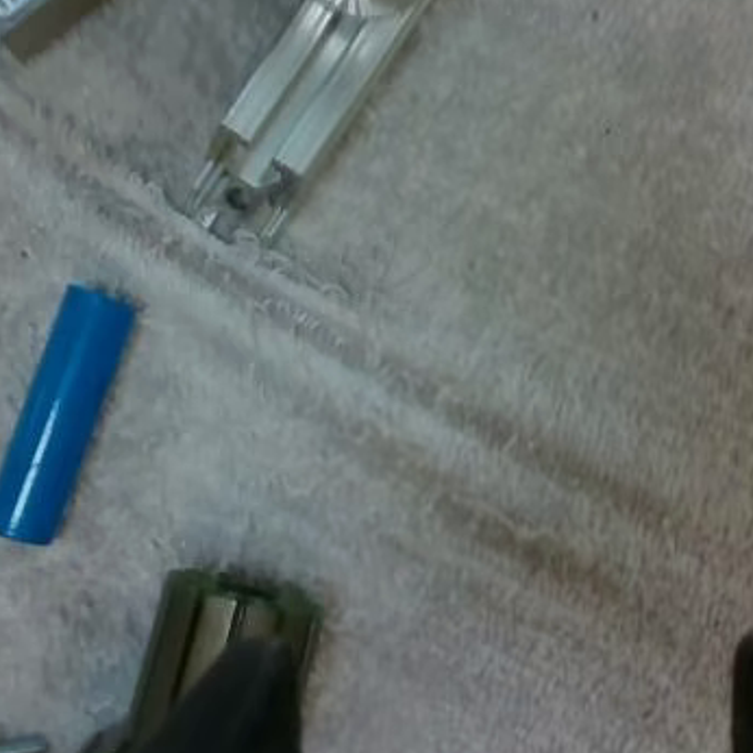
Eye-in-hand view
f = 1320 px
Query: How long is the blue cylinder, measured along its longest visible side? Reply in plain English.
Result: Around 2.5 in, longest side.
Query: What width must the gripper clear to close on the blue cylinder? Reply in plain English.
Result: About 0.7 in across.
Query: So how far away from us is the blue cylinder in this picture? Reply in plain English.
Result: 13.0 in or so.
